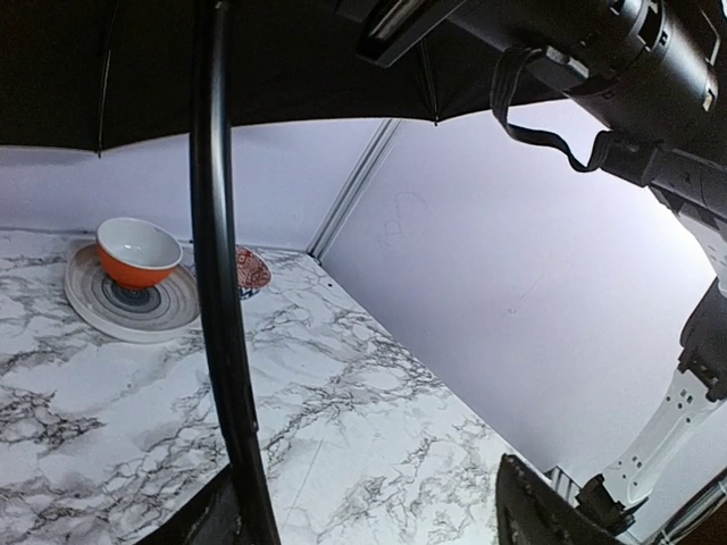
Taking 3.3 cm as the threshold, is the shaft at pixel (x=222, y=283) beyond it from the camera? (yes/no) Answer: yes
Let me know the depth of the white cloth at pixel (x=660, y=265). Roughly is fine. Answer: I can't tell, because I don't see any white cloth.
Can you see the red-and-white bowl? (yes/no) Answer: yes
What depth would a depth sensor at the camera report for the spot at (x=475, y=439)? Roughly is fine. Answer: around 57 cm
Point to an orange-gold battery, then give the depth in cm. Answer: I can't see the orange-gold battery here.
Check whether the camera can see a small patterned dish. (yes/no) Answer: yes
Give the pixel coordinates of the grey plate. Answer: (x=125, y=312)
